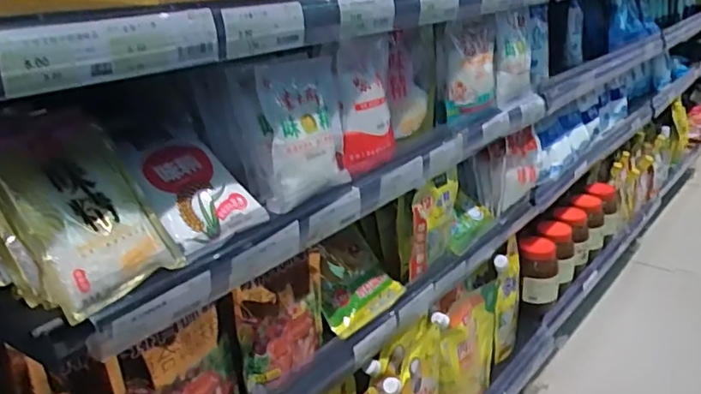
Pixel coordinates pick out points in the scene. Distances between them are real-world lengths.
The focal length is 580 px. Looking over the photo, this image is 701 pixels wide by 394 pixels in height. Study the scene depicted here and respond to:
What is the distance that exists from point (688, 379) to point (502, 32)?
1.004 metres

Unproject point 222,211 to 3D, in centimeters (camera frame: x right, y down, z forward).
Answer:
(-12.6, 1.4, 57.3)

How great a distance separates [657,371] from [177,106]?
4.451ft

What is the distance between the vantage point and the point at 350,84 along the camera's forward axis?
0.651m

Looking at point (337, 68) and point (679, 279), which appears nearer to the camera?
point (337, 68)

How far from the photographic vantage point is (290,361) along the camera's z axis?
65.2 centimetres

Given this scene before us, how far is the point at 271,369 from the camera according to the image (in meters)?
0.637

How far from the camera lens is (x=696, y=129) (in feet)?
8.419

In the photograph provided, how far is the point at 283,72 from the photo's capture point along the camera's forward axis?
0.568 meters

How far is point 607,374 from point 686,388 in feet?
0.555

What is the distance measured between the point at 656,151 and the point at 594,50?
29.05 inches

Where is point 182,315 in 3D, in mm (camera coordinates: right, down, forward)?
(-155, 109, 536)

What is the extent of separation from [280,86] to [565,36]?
1.003 meters

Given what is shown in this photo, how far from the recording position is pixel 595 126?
1507mm

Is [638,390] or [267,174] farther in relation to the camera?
[638,390]

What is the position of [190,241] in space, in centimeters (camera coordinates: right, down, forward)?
(-14.9, 4.2, 54.3)

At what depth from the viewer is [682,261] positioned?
2063 mm

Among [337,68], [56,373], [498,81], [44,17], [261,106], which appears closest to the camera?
[44,17]

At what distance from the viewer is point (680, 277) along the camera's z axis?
194.7cm

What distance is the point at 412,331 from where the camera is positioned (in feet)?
2.846

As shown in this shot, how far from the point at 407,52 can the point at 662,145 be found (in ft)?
5.459

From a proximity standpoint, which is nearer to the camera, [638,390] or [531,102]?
[531,102]

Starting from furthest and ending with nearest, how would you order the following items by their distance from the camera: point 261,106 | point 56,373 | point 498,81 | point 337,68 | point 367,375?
1. point 498,81
2. point 367,375
3. point 337,68
4. point 261,106
5. point 56,373
